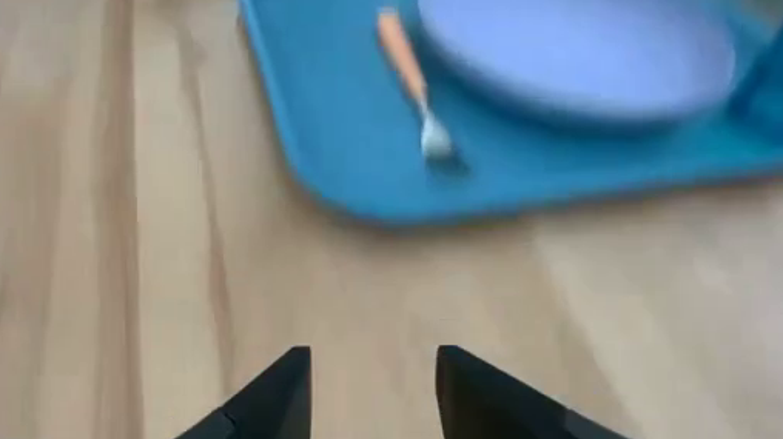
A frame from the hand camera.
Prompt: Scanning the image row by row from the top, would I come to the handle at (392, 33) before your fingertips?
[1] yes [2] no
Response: [1]

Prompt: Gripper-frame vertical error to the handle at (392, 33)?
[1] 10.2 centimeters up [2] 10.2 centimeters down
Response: [1]

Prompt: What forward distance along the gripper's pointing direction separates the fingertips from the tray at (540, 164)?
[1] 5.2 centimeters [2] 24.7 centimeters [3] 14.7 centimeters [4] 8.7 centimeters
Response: [2]

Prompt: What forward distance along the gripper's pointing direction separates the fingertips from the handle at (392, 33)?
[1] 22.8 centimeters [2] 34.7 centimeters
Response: [2]

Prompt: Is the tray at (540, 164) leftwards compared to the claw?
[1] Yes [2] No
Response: [2]

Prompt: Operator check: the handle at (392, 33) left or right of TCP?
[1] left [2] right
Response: [2]

